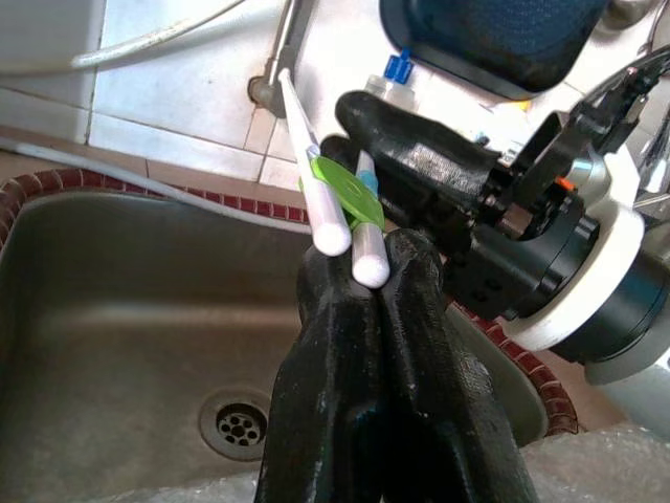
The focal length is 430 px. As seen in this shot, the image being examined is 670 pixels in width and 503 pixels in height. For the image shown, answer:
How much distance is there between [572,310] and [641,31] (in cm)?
74.2

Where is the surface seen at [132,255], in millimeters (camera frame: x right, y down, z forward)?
(-207, 4, 419)

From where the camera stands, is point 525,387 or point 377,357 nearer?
point 377,357

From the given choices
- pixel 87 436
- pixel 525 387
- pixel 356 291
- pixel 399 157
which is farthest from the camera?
pixel 525 387

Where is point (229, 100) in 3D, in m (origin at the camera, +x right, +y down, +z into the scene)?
(-0.125, -0.170, 0.477)

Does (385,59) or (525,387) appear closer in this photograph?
(525,387)

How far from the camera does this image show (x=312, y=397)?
6.0 cm

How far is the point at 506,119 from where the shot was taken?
0.59m

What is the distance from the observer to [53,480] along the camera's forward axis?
298mm

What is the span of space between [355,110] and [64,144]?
0.38 meters

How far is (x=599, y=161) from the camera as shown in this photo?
174 mm

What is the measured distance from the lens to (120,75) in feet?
1.37

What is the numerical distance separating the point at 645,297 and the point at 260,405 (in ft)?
1.24

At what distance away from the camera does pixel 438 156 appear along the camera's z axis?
145 millimetres

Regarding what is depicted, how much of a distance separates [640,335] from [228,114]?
0.45 m

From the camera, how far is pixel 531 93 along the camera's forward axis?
0.57 metres

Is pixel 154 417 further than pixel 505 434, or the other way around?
pixel 154 417

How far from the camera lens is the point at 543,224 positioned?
14.4 centimetres

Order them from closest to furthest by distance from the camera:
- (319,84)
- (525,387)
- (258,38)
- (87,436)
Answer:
(87,436), (525,387), (258,38), (319,84)

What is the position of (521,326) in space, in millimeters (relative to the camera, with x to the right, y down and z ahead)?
(66, 27, 153)

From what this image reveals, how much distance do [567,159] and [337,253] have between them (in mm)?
88

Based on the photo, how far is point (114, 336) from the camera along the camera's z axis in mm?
425

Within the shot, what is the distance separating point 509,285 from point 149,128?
43.1 centimetres
